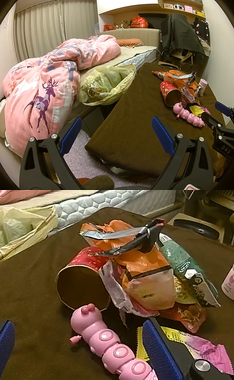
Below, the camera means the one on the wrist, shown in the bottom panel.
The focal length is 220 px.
What's the distance to the pink caterpillar toy at (113, 347) from the camera position, in centimetres? Answer in JSON. -> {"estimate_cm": 21.9}
What's the distance to pixel (119, 214) from the camera position, in centimetres? Answer in JSON. -> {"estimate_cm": 54.4}
What's the distance to the red paper cup at (84, 277) from the camera position, in centimetres? Answer in JSON. -> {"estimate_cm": 26.0}
What's the distance to pixel (137, 269) from the camera position, in centimetres? Answer in JSON. -> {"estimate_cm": 21.4}
What's the distance to pixel (33, 237) from the camera position, in centimetres? Answer in JSON. -> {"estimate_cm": 39.0}
What's the distance to pixel (82, 301) from the camera position, in centimetres? Answer in JSON. -> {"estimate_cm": 27.6}
How much depth separates pixel (179, 237) from pixel (157, 208), in centimetres? Answer in JSON. -> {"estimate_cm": 68.5}
In this picture, how far from the camera is pixel (106, 269), in centimetres? Answer in JSON. -> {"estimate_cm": 23.3}
